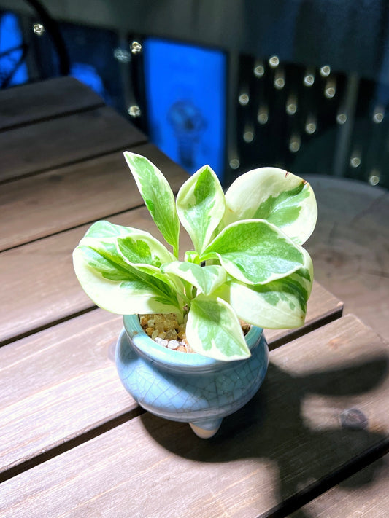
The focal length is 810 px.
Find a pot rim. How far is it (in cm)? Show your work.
Position in the image: (179, 355)
Endpoints: (131, 341), (248, 358)
Apparent size = sqrt((248 - 131)**2 + (358 - 341)**2) = 118 px
True size ~ 6.4 cm
Distance from the camera = focal length * true size / apparent size = 810 * 6.4 / 118 = 43.9 cm
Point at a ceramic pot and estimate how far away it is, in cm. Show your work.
Position in the image: (187, 379)
Endpoints: (116, 366), (256, 390)
Apparent size = sqrt((256 - 116)**2 + (390 - 366)**2) = 142 px
True size ~ 7.8 cm
Distance from the camera = focal length * true size / apparent size = 810 * 7.8 / 142 = 44.5 cm
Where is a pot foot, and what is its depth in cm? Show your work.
Position in the image: (206, 428)
Endpoints: (193, 430), (220, 424)
Apparent size = sqrt((220 - 193)**2 + (430 - 424)**2) = 28 px
True size ~ 1.7 cm
Distance from the camera = focal length * true size / apparent size = 810 * 1.7 / 28 = 49.2 cm
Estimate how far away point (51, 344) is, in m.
0.55
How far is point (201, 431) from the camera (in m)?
0.48
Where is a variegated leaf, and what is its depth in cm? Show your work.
Position in the image: (121, 283)
Endpoints: (73, 260), (179, 312)
Apparent size = sqrt((179 - 73)**2 + (312 - 260)**2) = 118 px
True size ~ 6.4 cm
Distance from the camera = focal length * true size / apparent size = 810 * 6.4 / 118 = 43.9 cm
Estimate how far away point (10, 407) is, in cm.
50.6
